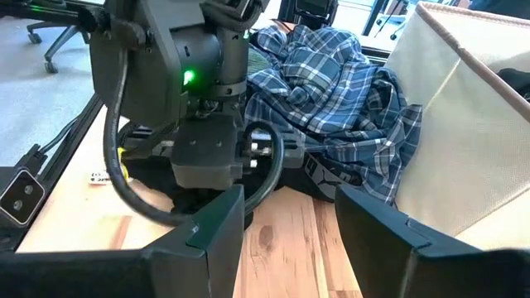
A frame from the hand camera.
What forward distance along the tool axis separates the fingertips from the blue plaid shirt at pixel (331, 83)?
0.275 m
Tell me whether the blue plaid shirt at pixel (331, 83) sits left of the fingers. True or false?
False
